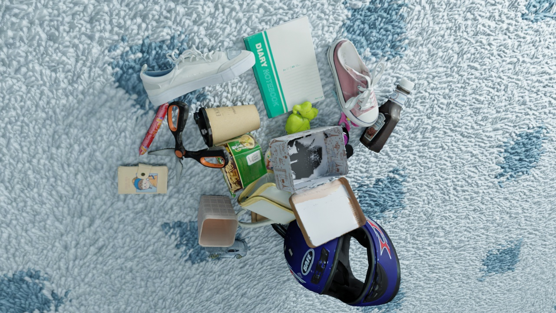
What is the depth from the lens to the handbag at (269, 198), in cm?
103.0
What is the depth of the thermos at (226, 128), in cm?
91.5
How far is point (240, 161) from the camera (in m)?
0.904
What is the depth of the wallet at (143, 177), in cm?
96.5
